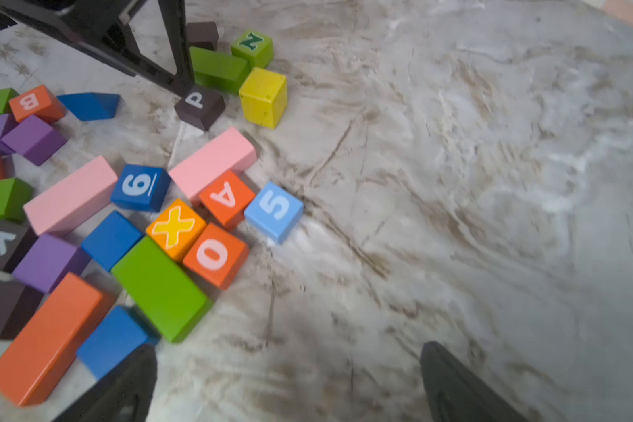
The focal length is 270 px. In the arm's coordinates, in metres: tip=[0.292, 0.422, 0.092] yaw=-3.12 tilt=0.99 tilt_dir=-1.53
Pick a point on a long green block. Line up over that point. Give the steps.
Long green block: pixel (164, 292)
Where the gripper would land: (295, 363)
Error right in the picture ≈ -0.077 m
Error up in the picture ≈ 0.034 m
Picture right, in the arm's axes = (cos(yaw), sin(yaw)) = (cos(-3.12), sin(-3.12)) = (-1.000, -0.022)
Picture up, in the arm's axes = (-sin(yaw), cos(yaw)) = (0.022, -1.000)
Move = error right · picture right + error up · picture up = -0.077 · (-1.000, -0.022) + 0.034 · (0.022, -1.000) = (0.078, -0.032) m
New position = tip + move = (0.292, 0.422) + (0.078, -0.032) = (0.370, 0.390) m
Length of the move = √(0.078² + (-0.032)²) = 0.084 m
Already lined up (within 0.02 m)? 0.084 ≥ 0.02, so no
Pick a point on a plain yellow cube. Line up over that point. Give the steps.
Plain yellow cube: pixel (264, 88)
Where the gripper would land: (295, 363)
Error right in the picture ≈ -0.022 m
Error up in the picture ≈ 0.175 m
Picture right, in the arm's axes = (cos(yaw), sin(yaw)) = (cos(-3.12), sin(-3.12)) = (-1.000, -0.022)
Picture up, in the arm's axes = (-sin(yaw), cos(yaw)) = (0.022, -1.000)
Move = error right · picture right + error up · picture up = -0.022 · (-1.000, -0.022) + 0.175 · (0.022, -1.000) = (0.026, -0.175) m
New position = tip + move = (0.292, 0.422) + (0.026, -0.175) = (0.318, 0.247) m
Length of the move = √(0.026² + (-0.175)²) = 0.177 m
Already lined up (within 0.02 m)? 0.177 ≥ 0.02, so no
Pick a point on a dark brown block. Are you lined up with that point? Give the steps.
Dark brown block: pixel (3, 304)
Where the gripper would land: (295, 363)
Error right in the picture ≈ -0.172 m
Error up in the picture ≈ 0.028 m
Picture right, in the arm's axes = (cos(yaw), sin(yaw)) = (cos(-3.12), sin(-3.12)) = (-1.000, -0.022)
Picture up, in the arm's axes = (-sin(yaw), cos(yaw)) = (0.022, -1.000)
Move = error right · picture right + error up · picture up = -0.172 · (-1.000, -0.022) + 0.028 · (0.022, -1.000) = (0.173, -0.024) m
New position = tip + move = (0.292, 0.422) + (0.173, -0.024) = (0.465, 0.398) m
Length of the move = √(0.173² + (-0.024)²) = 0.175 m
Lined up (within 0.02 m)? 0.175 ≥ 0.02, so no
